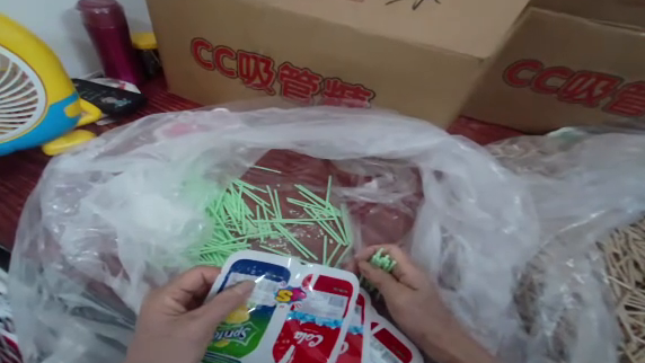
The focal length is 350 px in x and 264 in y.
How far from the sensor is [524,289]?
1.306 ft

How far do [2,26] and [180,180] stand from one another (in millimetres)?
291

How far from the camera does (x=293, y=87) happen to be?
18.81 inches

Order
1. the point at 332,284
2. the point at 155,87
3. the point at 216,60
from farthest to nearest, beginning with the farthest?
the point at 155,87
the point at 216,60
the point at 332,284

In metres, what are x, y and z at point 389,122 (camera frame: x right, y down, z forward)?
(0.068, -0.081, 0.370)

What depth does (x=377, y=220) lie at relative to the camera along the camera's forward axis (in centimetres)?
49.3

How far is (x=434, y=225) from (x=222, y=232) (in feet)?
0.826

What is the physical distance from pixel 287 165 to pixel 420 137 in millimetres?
241

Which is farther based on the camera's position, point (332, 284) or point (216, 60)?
point (216, 60)

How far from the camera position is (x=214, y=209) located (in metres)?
0.449

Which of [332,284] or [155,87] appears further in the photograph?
[155,87]

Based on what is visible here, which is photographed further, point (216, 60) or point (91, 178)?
point (216, 60)

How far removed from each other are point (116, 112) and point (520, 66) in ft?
2.204

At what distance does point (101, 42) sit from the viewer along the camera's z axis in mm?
551

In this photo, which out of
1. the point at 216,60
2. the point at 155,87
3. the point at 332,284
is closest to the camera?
the point at 332,284

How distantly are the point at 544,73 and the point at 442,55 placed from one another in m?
0.342

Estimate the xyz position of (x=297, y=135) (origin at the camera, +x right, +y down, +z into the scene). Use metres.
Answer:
(-0.025, -0.061, 0.348)

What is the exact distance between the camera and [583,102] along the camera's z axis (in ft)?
2.050

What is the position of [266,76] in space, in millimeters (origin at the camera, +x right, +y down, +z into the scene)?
(-79, -195, 484)

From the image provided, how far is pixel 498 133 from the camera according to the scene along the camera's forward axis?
0.704 m

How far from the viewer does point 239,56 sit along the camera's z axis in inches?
18.80

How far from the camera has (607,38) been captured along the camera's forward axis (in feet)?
1.732

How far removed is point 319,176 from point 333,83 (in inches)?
7.15
